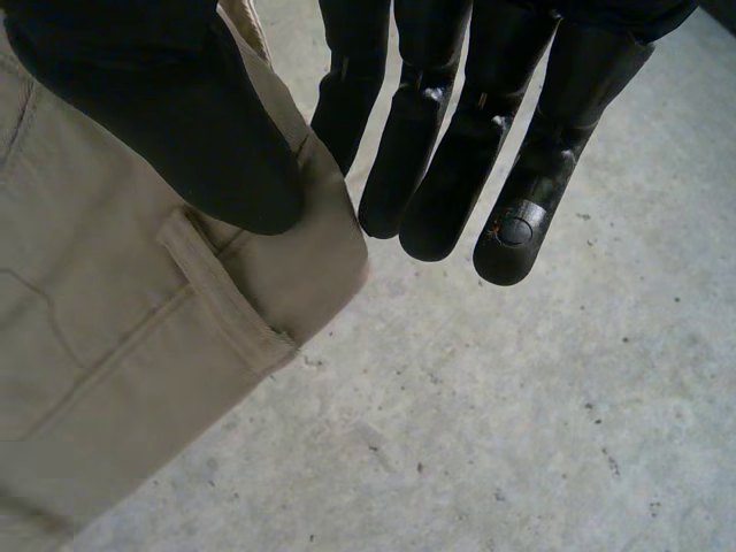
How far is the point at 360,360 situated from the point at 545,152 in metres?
0.505

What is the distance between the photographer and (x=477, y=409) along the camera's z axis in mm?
594

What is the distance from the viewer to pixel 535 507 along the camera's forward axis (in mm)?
558

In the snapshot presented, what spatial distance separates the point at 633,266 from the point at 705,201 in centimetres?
22.1

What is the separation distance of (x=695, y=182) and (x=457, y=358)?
57.7 cm

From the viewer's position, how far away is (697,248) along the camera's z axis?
752 millimetres

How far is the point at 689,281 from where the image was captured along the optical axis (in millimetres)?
726

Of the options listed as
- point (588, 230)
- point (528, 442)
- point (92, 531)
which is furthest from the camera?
point (588, 230)

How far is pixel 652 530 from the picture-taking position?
57.0 centimetres

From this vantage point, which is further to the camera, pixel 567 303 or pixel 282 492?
pixel 567 303

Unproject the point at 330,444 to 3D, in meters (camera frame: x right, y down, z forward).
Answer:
(-0.041, 0.210, 0.552)

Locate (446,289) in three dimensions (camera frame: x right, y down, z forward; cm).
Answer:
(11.9, 2.4, 65.3)

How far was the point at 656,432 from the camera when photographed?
2.030ft

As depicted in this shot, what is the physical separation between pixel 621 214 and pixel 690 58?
1.513ft

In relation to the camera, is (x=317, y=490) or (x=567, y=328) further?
(x=567, y=328)

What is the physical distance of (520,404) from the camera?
60.5 centimetres

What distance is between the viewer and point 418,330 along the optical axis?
622 mm

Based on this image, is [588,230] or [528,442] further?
[588,230]

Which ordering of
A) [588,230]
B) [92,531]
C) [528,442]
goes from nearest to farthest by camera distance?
[92,531] → [528,442] → [588,230]

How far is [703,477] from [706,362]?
0.548 ft

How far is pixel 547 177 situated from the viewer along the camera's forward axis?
0.372 ft

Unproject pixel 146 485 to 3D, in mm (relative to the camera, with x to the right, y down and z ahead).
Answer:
(-244, 240, 505)

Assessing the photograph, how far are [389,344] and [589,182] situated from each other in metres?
0.460
